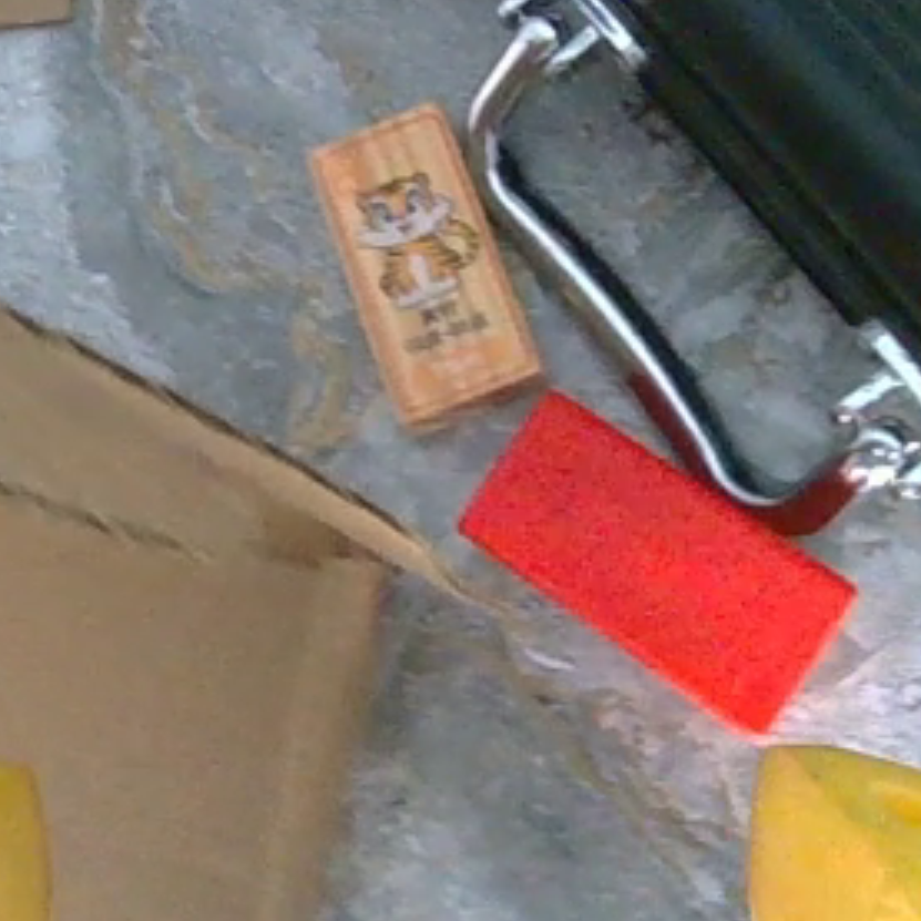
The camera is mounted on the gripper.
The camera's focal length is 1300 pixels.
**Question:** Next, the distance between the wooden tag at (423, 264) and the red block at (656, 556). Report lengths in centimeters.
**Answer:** 7 centimeters

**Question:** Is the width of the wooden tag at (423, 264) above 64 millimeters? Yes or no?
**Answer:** No

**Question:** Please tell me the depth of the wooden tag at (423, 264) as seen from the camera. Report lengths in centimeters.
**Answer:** 25 centimeters

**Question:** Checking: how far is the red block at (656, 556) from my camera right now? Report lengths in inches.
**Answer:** 8 inches

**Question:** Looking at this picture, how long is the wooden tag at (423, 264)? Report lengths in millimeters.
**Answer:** 60 millimeters

